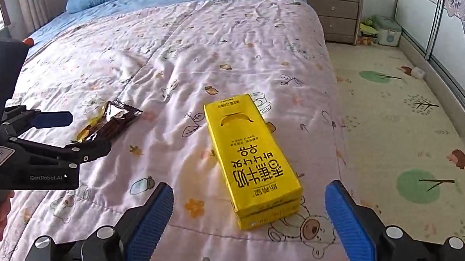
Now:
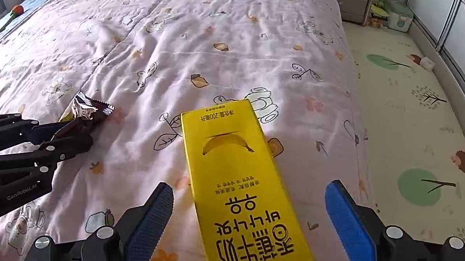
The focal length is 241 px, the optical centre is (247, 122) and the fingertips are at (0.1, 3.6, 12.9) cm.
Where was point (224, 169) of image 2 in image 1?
[235, 131]
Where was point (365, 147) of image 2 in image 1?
[342, 132]
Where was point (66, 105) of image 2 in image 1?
[103, 113]
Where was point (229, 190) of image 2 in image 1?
[239, 143]
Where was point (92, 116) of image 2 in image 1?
[124, 116]
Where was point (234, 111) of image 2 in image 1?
[239, 101]
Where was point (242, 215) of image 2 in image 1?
[249, 156]
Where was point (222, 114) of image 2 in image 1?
[231, 103]
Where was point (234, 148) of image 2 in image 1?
[242, 121]
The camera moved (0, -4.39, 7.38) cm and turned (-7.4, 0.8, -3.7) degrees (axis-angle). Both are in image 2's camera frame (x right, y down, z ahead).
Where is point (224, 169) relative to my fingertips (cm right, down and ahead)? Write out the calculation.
In image 1: (235, 131)
Lens distortion: small
With the camera's turn undone = (235, 131) rotated by (7.4, -0.8, 3.7) degrees = (232, 99)
Parallax in y = 99 - 169 = -70 px
Pixels from centre = 99 - 122 = -23 px
Depth = (focal length · move down - pixels from centre · move ahead) / parallax = (241 · (-4.39) - (-23) · 7.38) / (-70) = (-1057.99 - (-169.74)) / (-70) = -888.25 / (-70) = 12.7 cm
Right of the camera = (x - centre x) · depth / focal length = (224 - 247) · 12.7 / 241 = -1.2 cm
Down from the camera = (y - centre y) · depth / focal length = (169 - 122) · 12.7 / 241 = 2.5 cm
Offset = (right, down, depth) - fingertips = (-1.2, 2.5, 12.7) - (0.1, 3.6, 12.9) = (-1.3, -1.1, -0.2) cm
Is that point where the fingertips would close? maybe
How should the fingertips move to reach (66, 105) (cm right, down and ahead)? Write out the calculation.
In image 1: (103, 113)
Lens distortion: too large to triangulate
Depth ≈ 21.8 cm
Right of the camera ≈ -20.7 cm
Down from the camera ≈ -1.9 cm
Offset = (right, down, depth) - fingertips = (-20.7, -1.9, 21.8) - (0.1, 3.6, 12.9) = (-20.8, -5.5, 8.9) cm
Is that point where the fingertips would close? no
